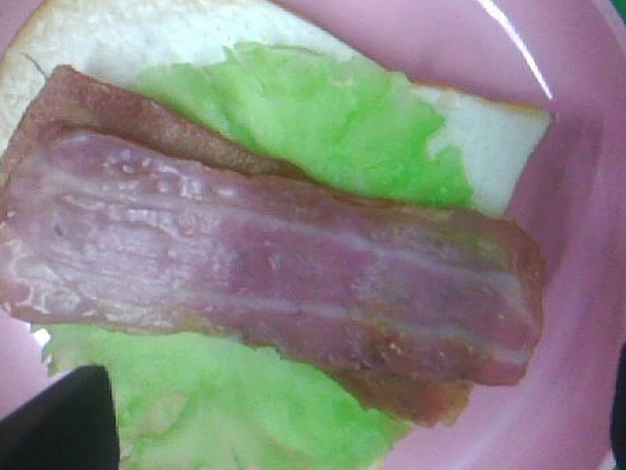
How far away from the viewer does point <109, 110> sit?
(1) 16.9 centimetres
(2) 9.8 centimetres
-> 1
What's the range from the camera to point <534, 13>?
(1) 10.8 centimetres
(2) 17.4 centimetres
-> 2
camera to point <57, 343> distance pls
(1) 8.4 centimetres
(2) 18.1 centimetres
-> 2
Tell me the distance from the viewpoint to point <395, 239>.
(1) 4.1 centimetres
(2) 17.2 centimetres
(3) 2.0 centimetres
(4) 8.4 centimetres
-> 2
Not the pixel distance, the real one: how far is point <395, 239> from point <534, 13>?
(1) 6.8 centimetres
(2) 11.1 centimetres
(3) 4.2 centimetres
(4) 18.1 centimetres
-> 1
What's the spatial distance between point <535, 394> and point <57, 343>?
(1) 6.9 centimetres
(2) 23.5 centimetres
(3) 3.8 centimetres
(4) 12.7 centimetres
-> 4
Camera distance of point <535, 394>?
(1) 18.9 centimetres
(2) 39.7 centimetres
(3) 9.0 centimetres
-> 1
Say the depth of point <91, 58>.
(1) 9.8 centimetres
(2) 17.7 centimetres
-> 2
